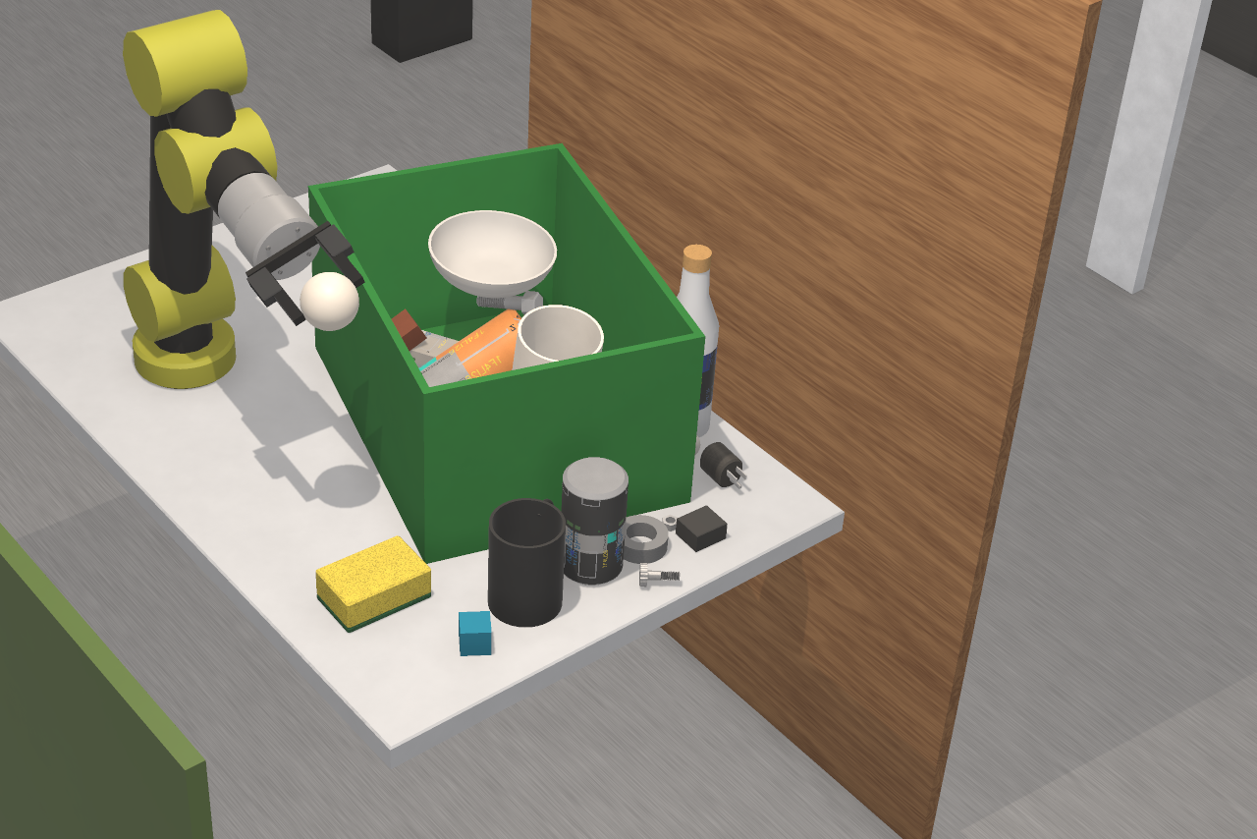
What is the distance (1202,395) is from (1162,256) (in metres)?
0.433

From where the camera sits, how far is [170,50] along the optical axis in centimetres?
212.8

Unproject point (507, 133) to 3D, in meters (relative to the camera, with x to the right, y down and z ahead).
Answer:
(-0.242, -0.571, 4.305)

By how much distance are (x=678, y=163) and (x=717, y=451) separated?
1.787ft

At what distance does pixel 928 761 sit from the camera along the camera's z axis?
9.136ft

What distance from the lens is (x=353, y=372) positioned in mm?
2353

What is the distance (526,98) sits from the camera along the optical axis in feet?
14.493

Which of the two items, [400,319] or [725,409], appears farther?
[725,409]

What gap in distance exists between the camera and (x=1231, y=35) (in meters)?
4.658

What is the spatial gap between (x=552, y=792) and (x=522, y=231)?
876 millimetres

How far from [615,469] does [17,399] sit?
1702mm

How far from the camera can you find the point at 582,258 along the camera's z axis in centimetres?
246.1

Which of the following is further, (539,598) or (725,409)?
(725,409)

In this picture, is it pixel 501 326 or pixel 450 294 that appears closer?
pixel 501 326

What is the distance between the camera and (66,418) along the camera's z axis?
2.403 m

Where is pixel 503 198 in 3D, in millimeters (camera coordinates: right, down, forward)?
(-144, -253, 2477)

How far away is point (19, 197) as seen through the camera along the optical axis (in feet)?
13.209
